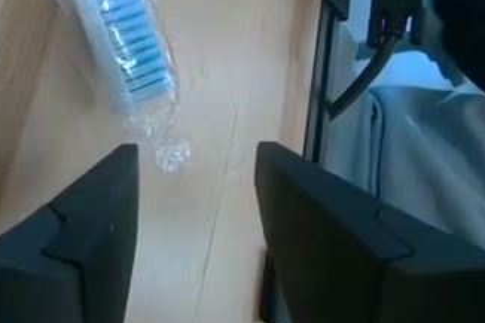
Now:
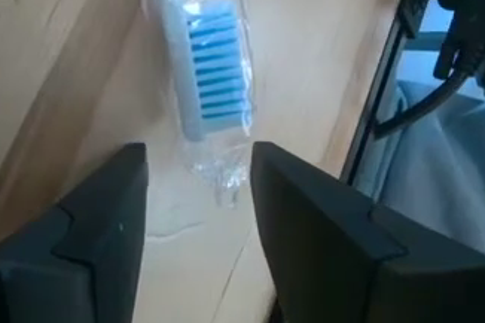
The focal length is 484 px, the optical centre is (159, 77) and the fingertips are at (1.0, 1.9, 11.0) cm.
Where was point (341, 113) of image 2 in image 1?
[288, 97]
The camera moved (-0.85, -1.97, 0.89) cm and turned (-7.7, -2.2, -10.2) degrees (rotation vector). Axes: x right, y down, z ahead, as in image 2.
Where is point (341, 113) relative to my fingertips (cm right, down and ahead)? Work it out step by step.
Same point in image 1: (288, 97)
Lens distortion: small
Corrected for the turn = (288, 97) rotated by (7.7, 2.2, 10.2) degrees = (308, 57)
Shift in y = 57 − 113 = -56 px
Pixels from centre = 57 − 77 = -20 px
Depth = (focal length × move down − pixels from centre × move ahead) ÷ shift = (484 × (-1.97) − (-20) × 0.89) ÷ (-56) = (-953.48 − (-17.8)) ÷ (-56) = -935.68 ÷ (-56) = 16.7 cm
Right of the camera = (x − centre x) × depth ÷ focal length = (341 − 159) × 16.7 ÷ 484 = 6.3 cm
Down from the camera = (y − centre y) × depth ÷ focal length = (113 − 77) × 16.7 ÷ 484 = 1.2 cm
Offset = (right, down, depth) − fingertips = (6.3, 1.2, 16.7) − (1.0, 1.9, 11.0) = (5.3, -0.7, 5.7) cm
Is that point where the fingertips would close? no
